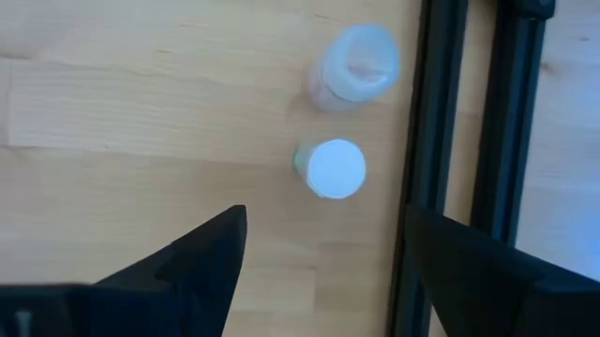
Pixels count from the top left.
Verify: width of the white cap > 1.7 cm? Yes
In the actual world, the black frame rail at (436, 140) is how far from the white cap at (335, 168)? 8.7 cm
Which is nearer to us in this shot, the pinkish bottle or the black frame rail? The pinkish bottle
